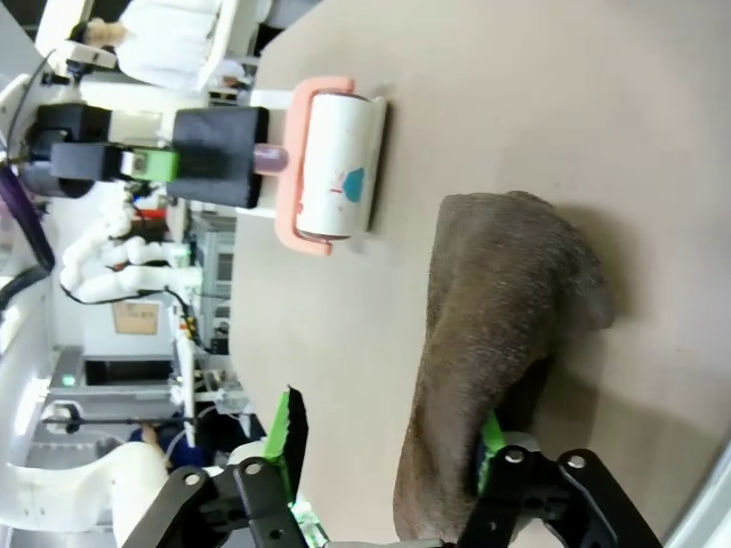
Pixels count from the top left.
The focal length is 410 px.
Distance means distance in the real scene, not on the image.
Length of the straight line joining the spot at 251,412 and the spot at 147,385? The 3D distance between the spot at 251,412 and the spot at 147,385 comes to 141 in.
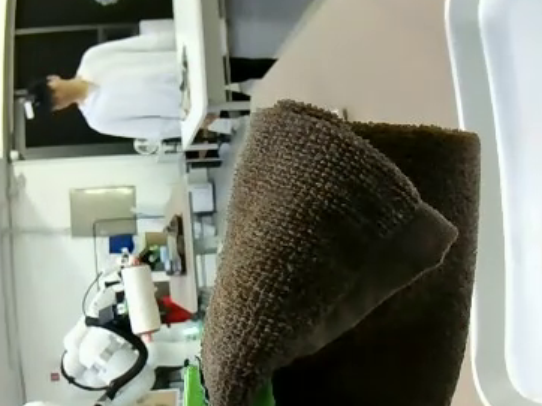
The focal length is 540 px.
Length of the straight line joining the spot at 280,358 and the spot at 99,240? The 3D distance between the spot at 280,358 and the spot at 99,240 comes to 246 in.
